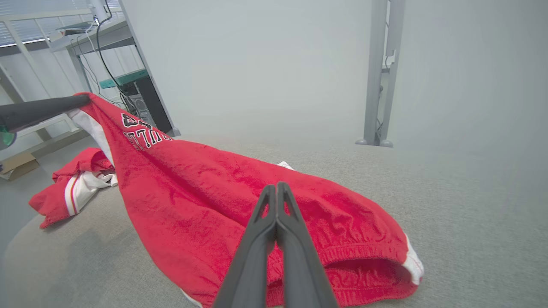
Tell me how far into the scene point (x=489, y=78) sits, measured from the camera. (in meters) 0.474
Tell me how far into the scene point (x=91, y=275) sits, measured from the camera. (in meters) 0.272
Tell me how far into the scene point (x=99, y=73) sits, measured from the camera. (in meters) 1.458
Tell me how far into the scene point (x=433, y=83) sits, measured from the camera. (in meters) 0.534
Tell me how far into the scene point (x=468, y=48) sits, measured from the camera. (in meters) 0.466
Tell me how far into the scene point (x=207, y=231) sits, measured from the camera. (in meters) 0.221
